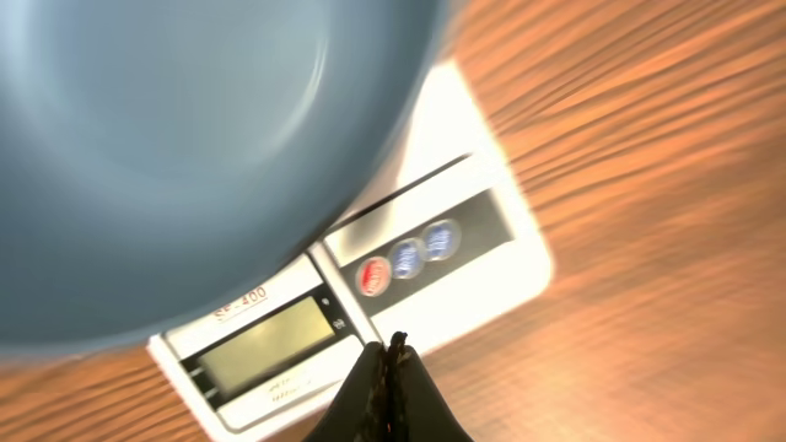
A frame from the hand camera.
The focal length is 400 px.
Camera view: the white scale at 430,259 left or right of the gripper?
The white scale at 430,259? right.

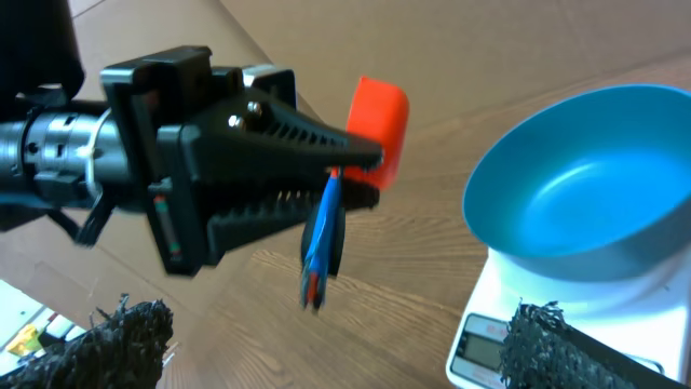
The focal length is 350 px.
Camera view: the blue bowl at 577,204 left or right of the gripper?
The blue bowl at 577,204? right.

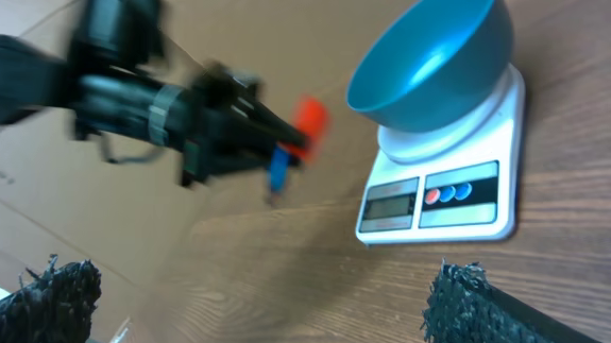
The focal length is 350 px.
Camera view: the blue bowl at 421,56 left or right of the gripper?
The blue bowl at 421,56? right.

